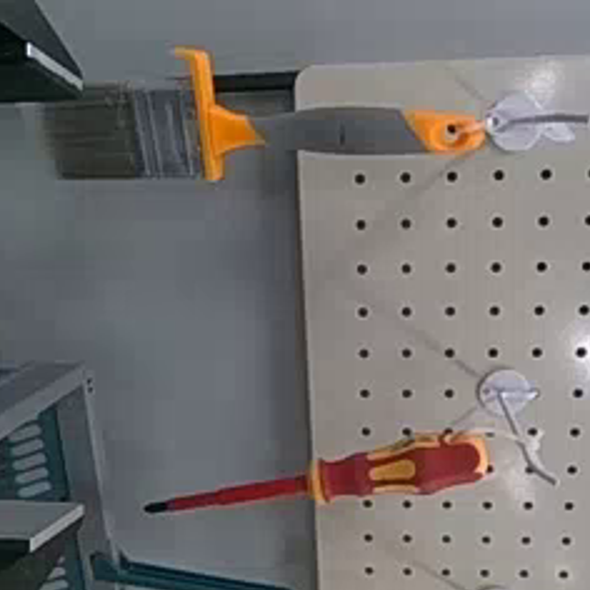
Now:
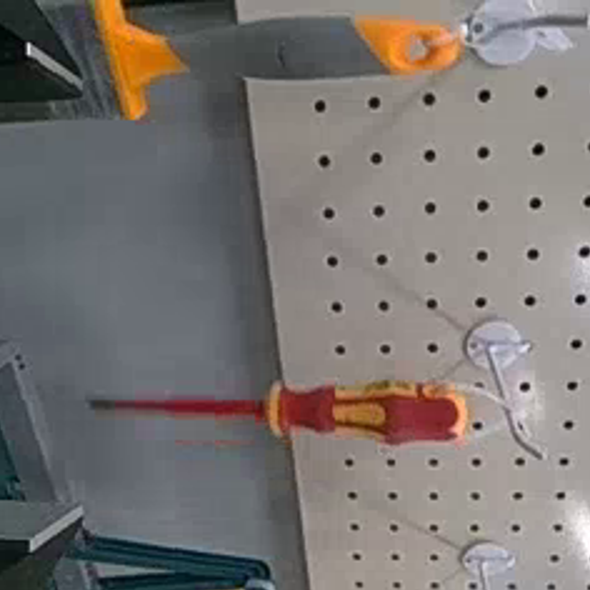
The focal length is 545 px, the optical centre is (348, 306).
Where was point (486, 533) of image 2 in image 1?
[495, 579]
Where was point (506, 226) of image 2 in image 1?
[516, 285]
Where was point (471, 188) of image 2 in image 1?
[486, 252]
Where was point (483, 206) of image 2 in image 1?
[496, 267]
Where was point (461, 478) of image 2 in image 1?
[473, 521]
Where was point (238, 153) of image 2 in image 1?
[283, 216]
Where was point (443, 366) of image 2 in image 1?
[459, 410]
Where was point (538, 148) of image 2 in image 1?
[544, 220]
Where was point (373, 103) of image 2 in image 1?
[405, 178]
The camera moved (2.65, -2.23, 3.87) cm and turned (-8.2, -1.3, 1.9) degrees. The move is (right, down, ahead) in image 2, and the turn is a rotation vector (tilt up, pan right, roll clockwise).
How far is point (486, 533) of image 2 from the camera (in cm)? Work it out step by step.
Same point in image 1: (495, 579)
Lens distortion: small
With the camera's turn undone = (495, 579) rotated by (8.2, 1.3, -1.9) degrees = (507, 484)
Parallax in y = 484 - 533 = -49 px
Pixels from centre = 484 - 306 = 178 px
Depth = (focal length · move down - pixels from centre · move ahead) / parallax = (545 · (-2.23) - 178 · 3.87) / (-49) = (-1215.35 - 688.86) / (-49) = -1904.21 / (-49) = 38.9 cm
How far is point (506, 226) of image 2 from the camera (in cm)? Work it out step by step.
Same point in image 1: (516, 285)
Lens distortion: small
With the camera's turn undone = (516, 285) rotated by (8.2, 1.3, -1.9) degrees = (530, 200)
Parallax in y = 200 - 226 = -26 px
Pixels from centre = 200 - 306 = -106 px
Depth = (focal length · move down - pixels from centre · move ahead) / parallax = (545 · (-2.23) - (-106) · 3.87) / (-26) = (-1215.35 - (-410.22)) / (-26) = -805.13 / (-26) = 31.0 cm
